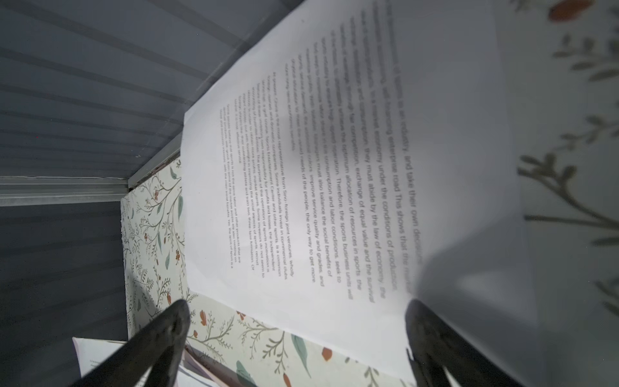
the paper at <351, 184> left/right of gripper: Right.
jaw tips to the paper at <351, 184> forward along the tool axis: 47 millimetres.
